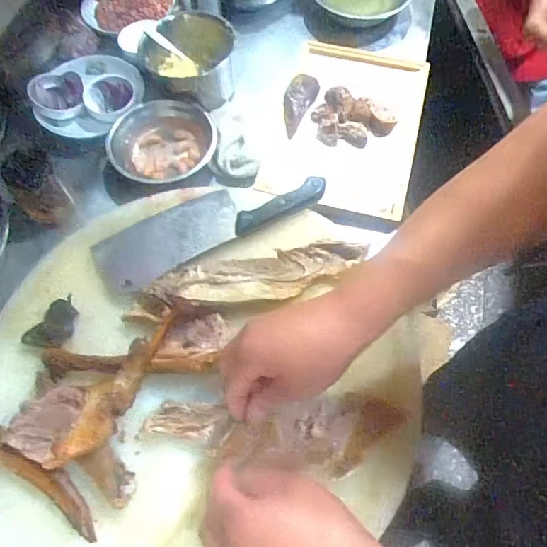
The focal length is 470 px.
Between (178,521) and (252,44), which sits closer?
(178,521)

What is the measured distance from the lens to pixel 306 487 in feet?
1.22

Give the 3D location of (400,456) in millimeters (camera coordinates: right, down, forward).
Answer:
(119, 170, 442)

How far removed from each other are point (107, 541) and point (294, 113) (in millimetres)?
623

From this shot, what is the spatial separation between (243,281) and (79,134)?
466 millimetres

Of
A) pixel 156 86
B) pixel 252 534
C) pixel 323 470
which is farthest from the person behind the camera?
pixel 156 86

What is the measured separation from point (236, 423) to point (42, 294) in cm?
27.4

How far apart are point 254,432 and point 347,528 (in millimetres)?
138

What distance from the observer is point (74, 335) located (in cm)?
51.0

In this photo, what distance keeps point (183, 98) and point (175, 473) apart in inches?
22.12

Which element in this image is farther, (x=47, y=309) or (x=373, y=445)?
(x=47, y=309)

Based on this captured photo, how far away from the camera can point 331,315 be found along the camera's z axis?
1.298ft

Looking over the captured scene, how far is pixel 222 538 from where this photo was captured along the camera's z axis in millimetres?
365

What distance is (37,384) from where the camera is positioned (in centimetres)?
49.0

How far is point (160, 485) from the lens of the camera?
459 millimetres

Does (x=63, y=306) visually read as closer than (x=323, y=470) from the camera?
No

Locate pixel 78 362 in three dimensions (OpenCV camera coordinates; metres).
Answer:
(-0.204, 0.093, 0.498)

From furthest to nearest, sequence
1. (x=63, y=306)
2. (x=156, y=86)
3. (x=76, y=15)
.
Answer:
(x=76, y=15) → (x=156, y=86) → (x=63, y=306)

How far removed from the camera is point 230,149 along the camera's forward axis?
72.5cm

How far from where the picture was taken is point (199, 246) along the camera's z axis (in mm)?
552

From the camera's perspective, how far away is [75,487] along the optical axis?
0.45m

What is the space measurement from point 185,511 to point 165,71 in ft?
2.20

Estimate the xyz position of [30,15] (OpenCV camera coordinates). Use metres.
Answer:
(-0.413, -0.439, 0.803)
